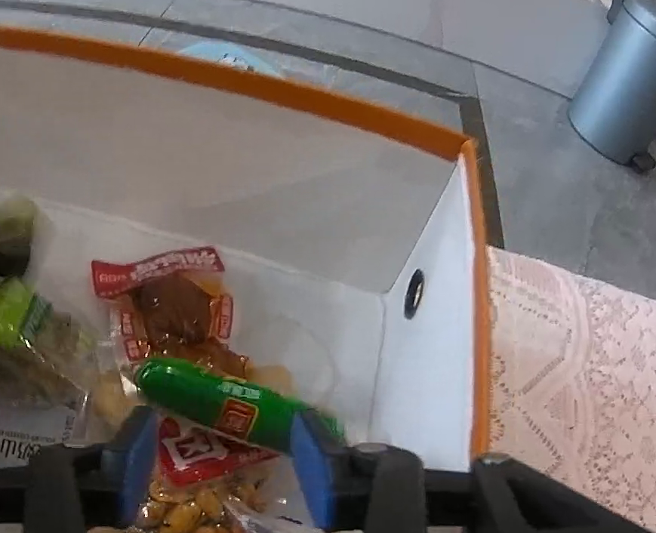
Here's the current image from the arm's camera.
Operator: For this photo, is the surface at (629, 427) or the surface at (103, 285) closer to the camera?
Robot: the surface at (103, 285)
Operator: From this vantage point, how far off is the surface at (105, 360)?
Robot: 9.1in
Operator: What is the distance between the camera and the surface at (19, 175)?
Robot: 10.8in
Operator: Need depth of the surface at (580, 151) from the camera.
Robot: 50.7in
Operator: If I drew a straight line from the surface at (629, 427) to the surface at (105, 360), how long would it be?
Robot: 11.8in
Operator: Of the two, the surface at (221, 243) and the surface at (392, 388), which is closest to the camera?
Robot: the surface at (392, 388)
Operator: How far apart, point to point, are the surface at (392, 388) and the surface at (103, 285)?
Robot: 5.7in
